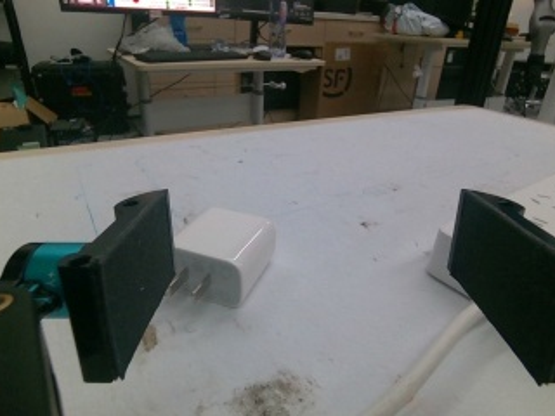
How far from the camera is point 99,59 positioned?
8.731ft

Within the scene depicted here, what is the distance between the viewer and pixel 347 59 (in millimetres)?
2942

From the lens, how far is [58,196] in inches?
11.34

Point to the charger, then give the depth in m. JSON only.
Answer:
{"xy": [226, 255], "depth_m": 0.178}

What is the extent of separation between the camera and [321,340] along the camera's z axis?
6.66 inches

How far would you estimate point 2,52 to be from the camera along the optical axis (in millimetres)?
2445

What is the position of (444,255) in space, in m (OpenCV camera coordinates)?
(0.092, 0.026, 0.206)

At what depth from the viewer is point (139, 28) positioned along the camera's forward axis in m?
1.60

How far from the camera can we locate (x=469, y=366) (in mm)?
161

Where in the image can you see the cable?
(424, 368)

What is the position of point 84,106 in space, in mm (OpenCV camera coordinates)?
(-1289, -677, 2487)

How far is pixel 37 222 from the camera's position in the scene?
0.25 metres

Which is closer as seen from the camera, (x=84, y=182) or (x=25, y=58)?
(x=84, y=182)

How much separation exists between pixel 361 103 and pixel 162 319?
3.23 m

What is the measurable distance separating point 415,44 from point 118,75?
2.21 meters

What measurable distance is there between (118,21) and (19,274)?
3104 millimetres

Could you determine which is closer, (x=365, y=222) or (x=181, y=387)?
(x=181, y=387)

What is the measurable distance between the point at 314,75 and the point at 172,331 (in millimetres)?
3022

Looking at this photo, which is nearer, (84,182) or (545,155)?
(84,182)
